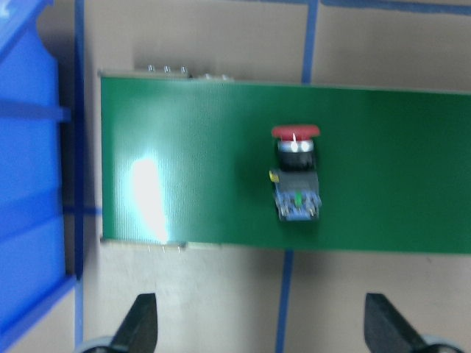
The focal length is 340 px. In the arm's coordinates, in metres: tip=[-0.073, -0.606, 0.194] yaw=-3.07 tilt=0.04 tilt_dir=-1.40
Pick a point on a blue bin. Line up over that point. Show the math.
Blue bin: at (34, 281)
Spot straight below the gripper: (253, 228)
Offset right in the image ~ -0.211 m
Offset up in the image ~ -0.049 m
Image right, in the arm's axes = (cos(yaw), sin(yaw)) = (cos(-3.07), sin(-3.07)) = (-0.997, -0.072)
Image up, in the arm's axes = (-sin(yaw), cos(yaw)) = (0.072, -0.997)
Move = offset right * image right + offset up * image up = -0.211 * (-0.997, -0.072) + (-0.049) * (0.072, -0.997) = (0.207, 0.064) m
Goal = tip + move = (-0.073, -0.606) + (0.207, 0.064) = (0.134, -0.542) m
Distance to move = sqrt(0.207**2 + 0.064**2) = 0.217 m
Already lined up (within 0.02 m)? 0.217 >= 0.02, so no
